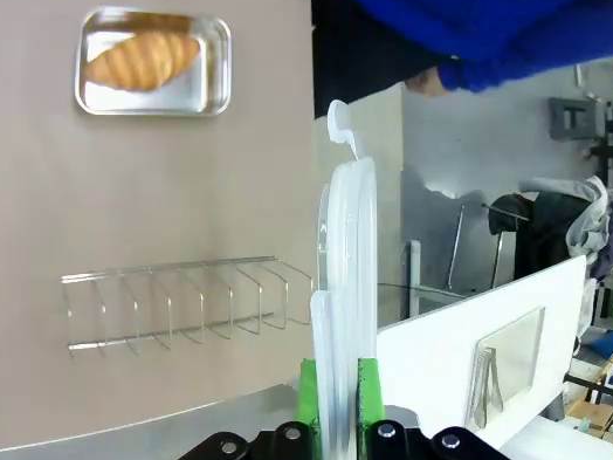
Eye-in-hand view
is the surface at <15, 46> closer than 0.89 meters to the camera Answer: yes
From the camera, how far is the open tin near <217, 81>, in metres? Round it. Answer: approximately 0.53 meters
Which one is less deep in the scene, the surface at <280, 171> or the surface at <534, 354>? Answer: the surface at <280, 171>
How much farther from the camera is the surface at <606, 304> than the surface at <117, 425>, in metres? Round it. Answer: approximately 2.63 meters
the surface at <590, 455> vs the surface at <77, 384>, which is further away Answer: the surface at <590, 455>
What is the distance between the open tin near <217, 81> and the surface at <534, 354>, measured point to point, in metres? Round it. Answer: approximately 1.23 meters
